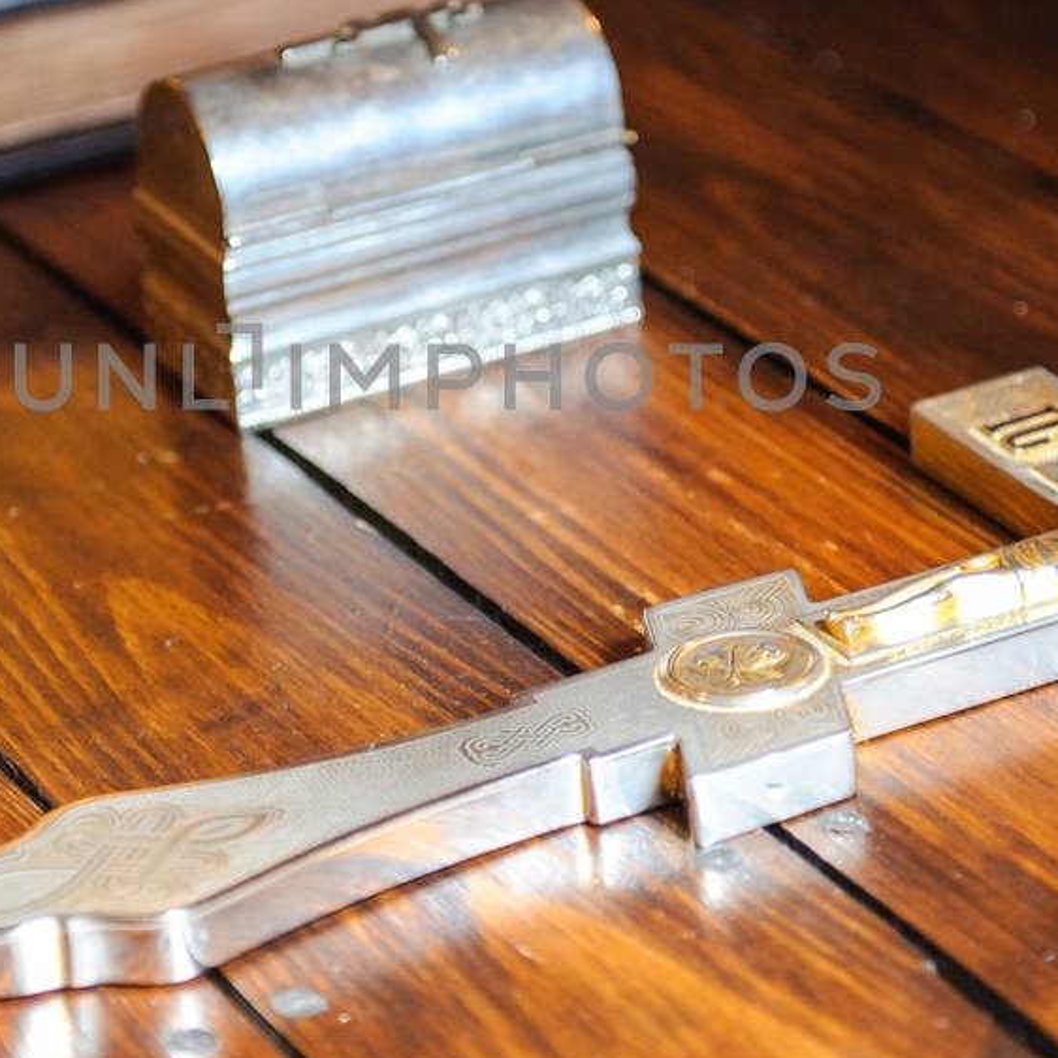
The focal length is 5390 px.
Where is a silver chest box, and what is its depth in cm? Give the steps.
Pixel: (390, 204)
Opposite edges: (149, 275), (625, 130)
Apparent size = √((625 − 149)² + (275 − 130)²) = 498 px
Physical size ≈ 10.8 cm
Distance from the camera = focal length × physical size ÷ apparent size = 5390 × 10.8 ÷ 498 = 116.9 cm
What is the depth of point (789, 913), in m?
0.991
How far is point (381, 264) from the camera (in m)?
1.173
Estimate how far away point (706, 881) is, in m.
1.001
